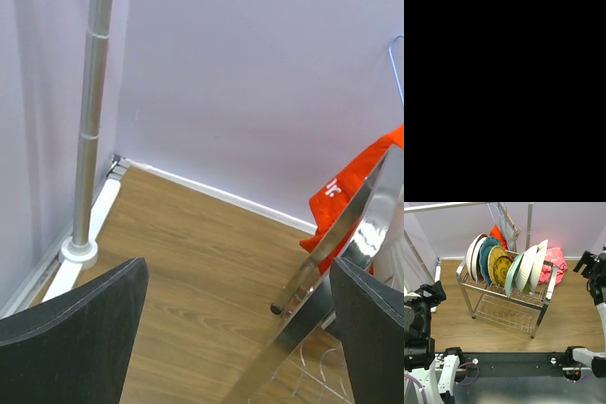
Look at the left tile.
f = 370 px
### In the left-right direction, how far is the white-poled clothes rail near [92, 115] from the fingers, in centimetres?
left 18.2 centimetres

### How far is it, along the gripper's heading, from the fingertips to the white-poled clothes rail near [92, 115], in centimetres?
28.9 centimetres

